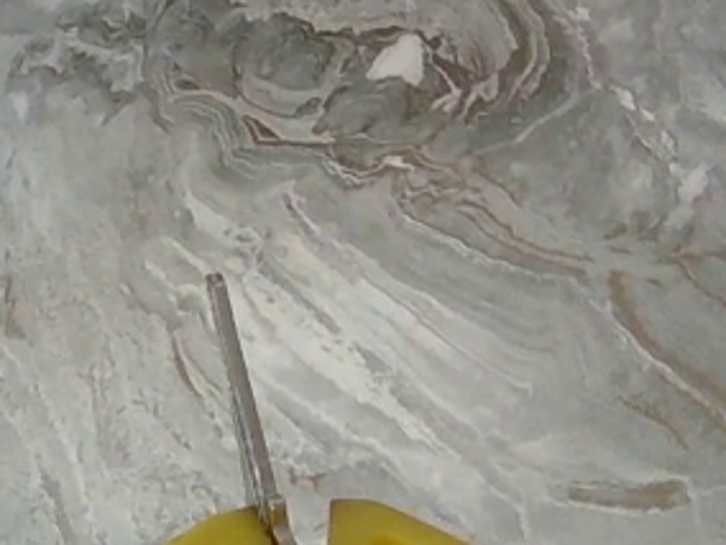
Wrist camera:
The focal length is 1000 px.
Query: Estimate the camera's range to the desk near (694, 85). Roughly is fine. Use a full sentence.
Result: From the viewpoint of this photo, the desk near (694, 85) is 24 centimeters away.
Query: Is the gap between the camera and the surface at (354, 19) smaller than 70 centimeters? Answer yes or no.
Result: yes
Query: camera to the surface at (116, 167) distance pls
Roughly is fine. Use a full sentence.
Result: The camera depth at the surface at (116, 167) is 36 centimeters.
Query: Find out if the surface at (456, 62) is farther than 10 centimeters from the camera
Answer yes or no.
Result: yes
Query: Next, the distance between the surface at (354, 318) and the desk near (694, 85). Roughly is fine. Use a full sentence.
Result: Between the surface at (354, 318) and the desk near (694, 85), the distance is 10 centimeters.
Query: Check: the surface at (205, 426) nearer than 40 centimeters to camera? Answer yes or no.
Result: yes
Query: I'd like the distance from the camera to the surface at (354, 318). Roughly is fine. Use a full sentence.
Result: The surface at (354, 318) appears at a camera distance of 27 centimeters.
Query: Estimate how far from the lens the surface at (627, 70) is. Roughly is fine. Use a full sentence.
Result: The surface at (627, 70) has a depth from the camera of 25 centimeters.
